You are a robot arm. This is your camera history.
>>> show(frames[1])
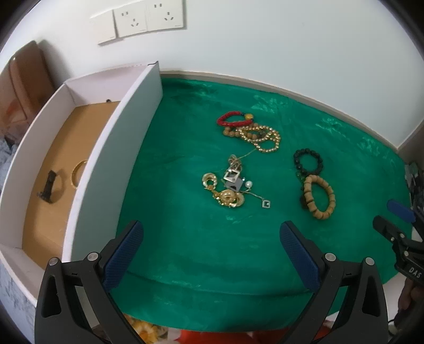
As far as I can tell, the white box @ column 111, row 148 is 18.8 cm from the camera.
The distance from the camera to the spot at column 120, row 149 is 21.4 cm.
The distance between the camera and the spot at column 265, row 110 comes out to 34.6 cm.
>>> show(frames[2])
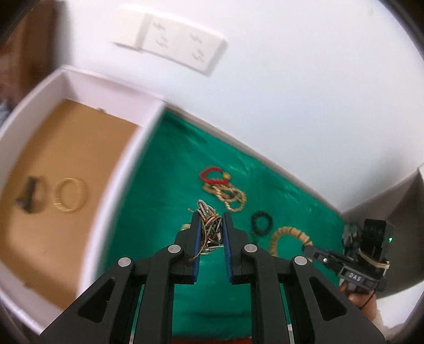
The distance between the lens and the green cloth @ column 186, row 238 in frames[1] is 22.1 cm.
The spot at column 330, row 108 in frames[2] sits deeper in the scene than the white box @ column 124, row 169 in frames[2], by 8.0 cm.
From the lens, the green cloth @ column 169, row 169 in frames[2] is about 35.2 cm away.
